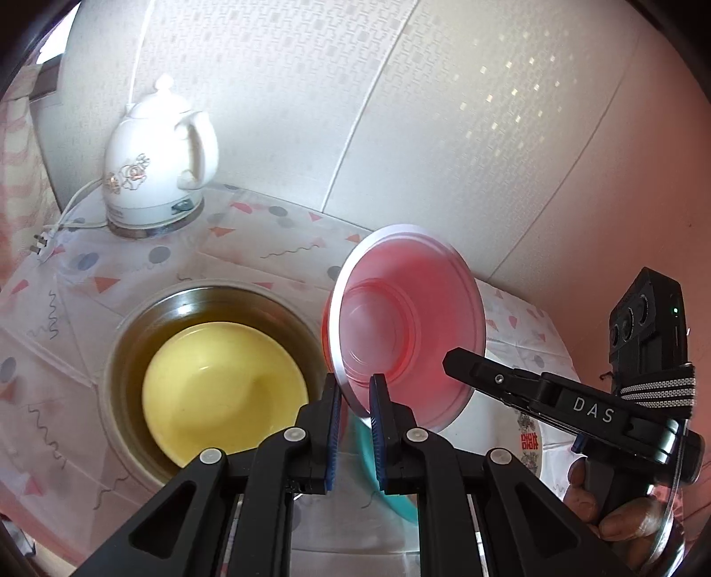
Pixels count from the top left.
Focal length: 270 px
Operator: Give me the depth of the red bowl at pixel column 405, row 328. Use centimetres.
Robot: ~18.7 cm
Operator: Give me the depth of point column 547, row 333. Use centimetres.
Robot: ~48.0 cm
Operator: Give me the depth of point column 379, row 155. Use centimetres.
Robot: ~36.4 cm
